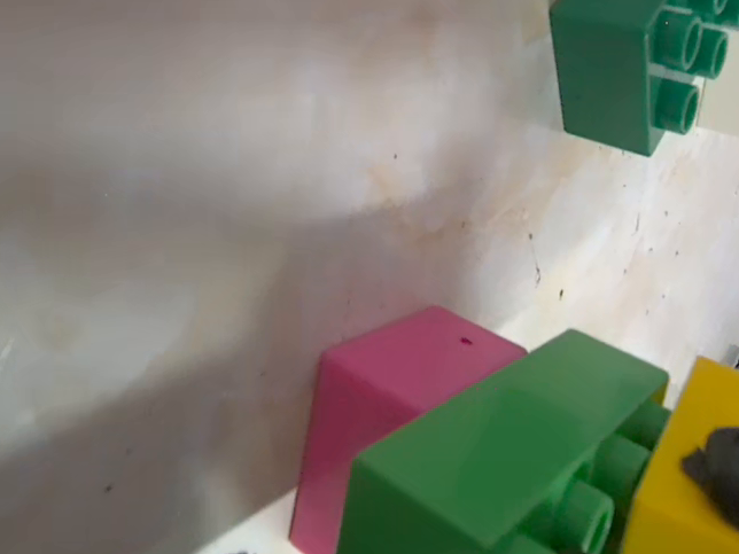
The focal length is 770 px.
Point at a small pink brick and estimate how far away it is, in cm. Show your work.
Position in the image: (411, 364)
Endpoints: (296, 494), (458, 316)
Size in pixels = sqrt((458 - 296)^2 + (494 - 316)^2) = 241 px
True size ≈ 3.6 cm
Distance from the camera = focal length * true size / size in pixels = 770 * 3.6 / 241 = 11.5 cm
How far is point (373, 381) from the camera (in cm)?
10.6
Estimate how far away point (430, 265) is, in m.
0.129
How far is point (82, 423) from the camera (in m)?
0.078
